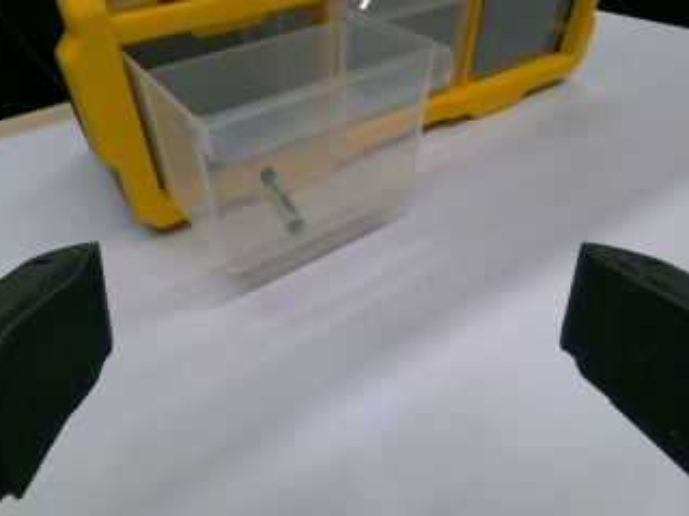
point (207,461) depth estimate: 17.1 cm
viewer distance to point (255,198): 19.8 cm
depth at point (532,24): 38.0 cm
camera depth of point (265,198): 20.1 cm
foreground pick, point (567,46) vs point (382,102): Point (382,102)
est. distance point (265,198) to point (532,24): 30.1 cm
